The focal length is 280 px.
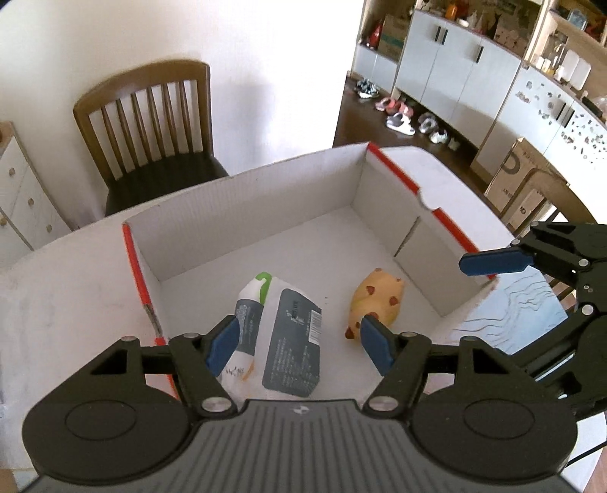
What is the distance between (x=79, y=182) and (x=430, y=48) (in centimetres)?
242.3

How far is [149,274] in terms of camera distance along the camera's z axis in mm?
240

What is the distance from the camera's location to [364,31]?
2.107 meters

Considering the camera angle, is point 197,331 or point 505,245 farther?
point 505,245

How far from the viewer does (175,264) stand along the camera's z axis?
292 mm

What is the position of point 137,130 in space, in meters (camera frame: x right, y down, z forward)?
(-0.555, -0.420, 0.792)

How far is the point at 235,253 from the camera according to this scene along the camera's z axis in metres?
0.334

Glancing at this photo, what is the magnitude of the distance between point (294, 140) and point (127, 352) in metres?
1.272

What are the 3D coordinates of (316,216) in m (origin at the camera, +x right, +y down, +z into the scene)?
(0.021, -0.048, 0.373)

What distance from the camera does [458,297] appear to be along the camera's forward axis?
0.273 meters

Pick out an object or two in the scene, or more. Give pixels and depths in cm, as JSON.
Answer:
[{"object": "white cardboard box", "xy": [246, 212], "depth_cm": 29.6}, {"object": "yellow spotted animal toy", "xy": [378, 299], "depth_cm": 26.5}, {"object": "wooden chair", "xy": [152, 124], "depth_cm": 80.9}]

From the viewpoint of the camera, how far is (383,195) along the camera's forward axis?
12.82 inches

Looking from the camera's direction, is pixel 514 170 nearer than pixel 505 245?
No

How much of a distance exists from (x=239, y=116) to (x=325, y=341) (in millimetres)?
977

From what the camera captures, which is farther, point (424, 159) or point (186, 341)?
point (424, 159)

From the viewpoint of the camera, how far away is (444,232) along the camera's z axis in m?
0.260

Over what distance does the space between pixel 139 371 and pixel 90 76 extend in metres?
0.962

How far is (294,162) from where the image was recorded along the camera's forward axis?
0.914 ft
